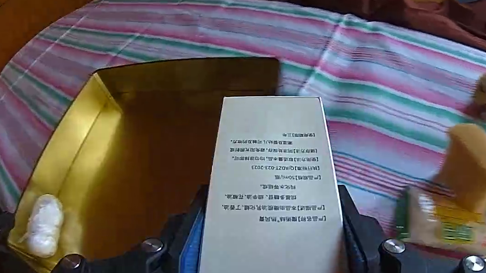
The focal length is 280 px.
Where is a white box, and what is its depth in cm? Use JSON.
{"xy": [274, 256], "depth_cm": 8.3}
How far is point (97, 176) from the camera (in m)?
0.29
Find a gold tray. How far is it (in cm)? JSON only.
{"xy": [125, 160], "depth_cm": 30.6}
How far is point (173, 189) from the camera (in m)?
0.28
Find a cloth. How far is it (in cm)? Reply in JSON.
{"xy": [392, 88], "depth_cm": 32.9}
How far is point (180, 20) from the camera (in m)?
0.50
